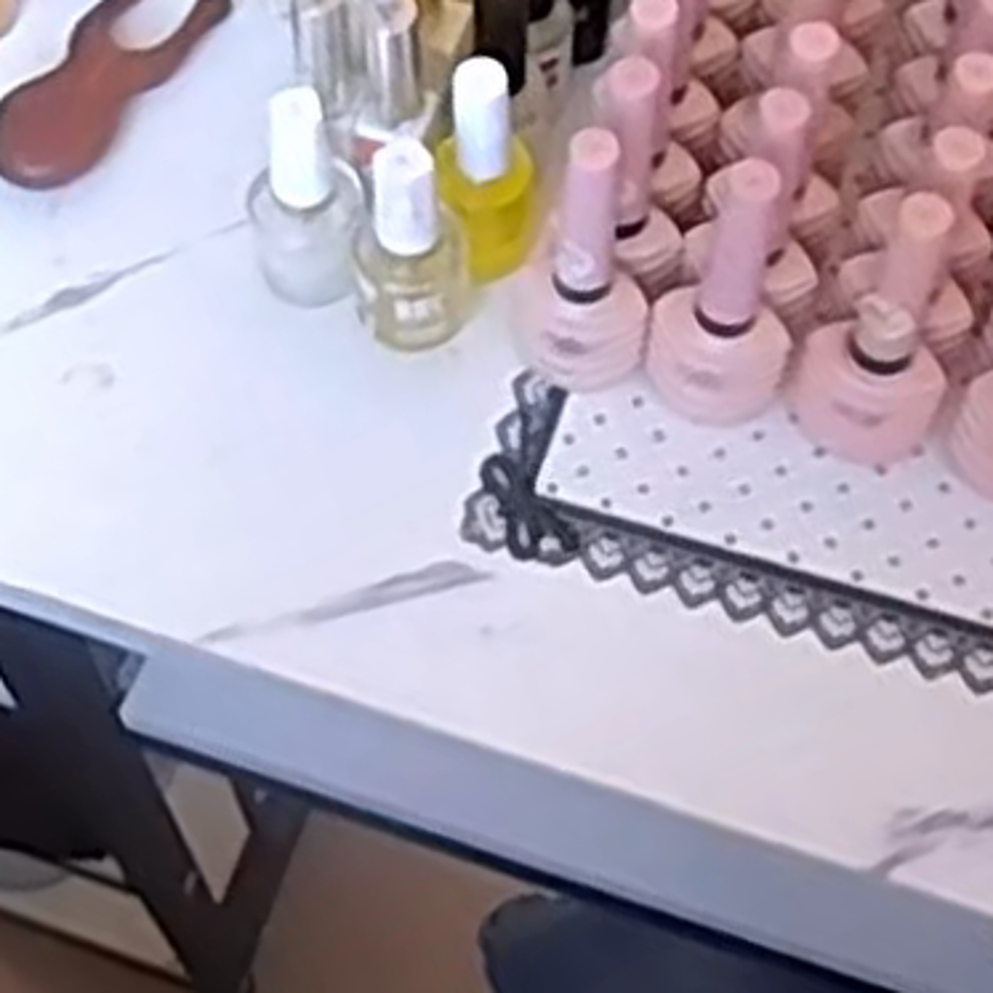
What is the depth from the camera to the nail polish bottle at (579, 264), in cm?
46.9
